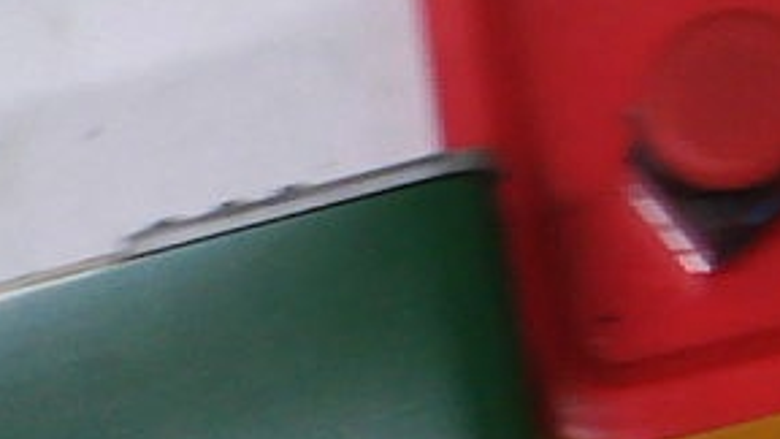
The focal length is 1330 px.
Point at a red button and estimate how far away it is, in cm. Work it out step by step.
Location: (732, 112)
Edges: (693, 186), (777, 19)
Apparent size = sqrt((777 - 693)**2 + (186 - 19)**2) = 187 px
Real size ~ 3.8 cm
Distance = focal length * real size / apparent size = 1330 * 3.8 / 187 = 27.0 cm
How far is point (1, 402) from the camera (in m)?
0.280
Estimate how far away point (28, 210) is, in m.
0.362
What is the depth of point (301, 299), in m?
0.279
